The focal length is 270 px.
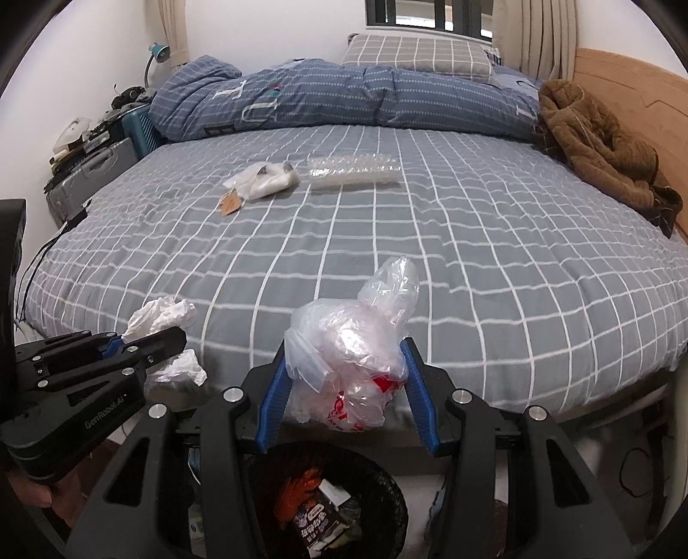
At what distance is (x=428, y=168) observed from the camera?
1.488ft

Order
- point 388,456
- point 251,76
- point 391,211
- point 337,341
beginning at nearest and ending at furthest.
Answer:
point 337,341
point 391,211
point 388,456
point 251,76

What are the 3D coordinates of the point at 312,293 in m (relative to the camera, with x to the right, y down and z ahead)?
(-0.032, 0.011, 0.221)

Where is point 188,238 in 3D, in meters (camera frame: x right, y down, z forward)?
(-0.222, -0.057, 0.312)

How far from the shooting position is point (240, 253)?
27.4 centimetres

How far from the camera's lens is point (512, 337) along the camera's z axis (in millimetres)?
197

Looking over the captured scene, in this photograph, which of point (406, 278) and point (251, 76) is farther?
point (251, 76)

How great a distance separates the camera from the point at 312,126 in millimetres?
804

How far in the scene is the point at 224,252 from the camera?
0.281 m

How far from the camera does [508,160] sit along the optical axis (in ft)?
1.838

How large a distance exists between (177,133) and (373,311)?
126.3 cm

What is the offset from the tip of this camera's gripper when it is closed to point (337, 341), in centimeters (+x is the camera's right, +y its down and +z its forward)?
(-0.6, -1.3, -2.9)

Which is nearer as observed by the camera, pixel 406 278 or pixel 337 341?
pixel 337 341

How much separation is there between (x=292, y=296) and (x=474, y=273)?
0.589ft

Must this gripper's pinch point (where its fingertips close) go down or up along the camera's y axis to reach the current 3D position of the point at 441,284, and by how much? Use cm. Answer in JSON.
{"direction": "up", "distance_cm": 3.3}

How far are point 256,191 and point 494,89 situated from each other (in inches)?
36.01

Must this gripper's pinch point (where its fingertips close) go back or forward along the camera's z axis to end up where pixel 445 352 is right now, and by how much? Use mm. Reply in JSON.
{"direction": "forward", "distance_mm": 65}

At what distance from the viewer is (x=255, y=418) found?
65 mm

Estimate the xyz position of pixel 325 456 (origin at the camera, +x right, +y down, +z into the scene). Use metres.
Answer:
(-0.041, 0.289, 0.366)

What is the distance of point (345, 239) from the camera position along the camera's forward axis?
0.945 ft

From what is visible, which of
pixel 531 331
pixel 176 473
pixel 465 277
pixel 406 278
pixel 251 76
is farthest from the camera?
pixel 251 76

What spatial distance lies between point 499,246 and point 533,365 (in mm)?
156

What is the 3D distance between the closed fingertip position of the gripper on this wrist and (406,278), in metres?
0.049

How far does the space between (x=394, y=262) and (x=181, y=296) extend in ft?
0.685

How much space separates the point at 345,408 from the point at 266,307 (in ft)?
0.441

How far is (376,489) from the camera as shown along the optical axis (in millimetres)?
315

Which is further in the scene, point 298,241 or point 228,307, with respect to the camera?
point 298,241
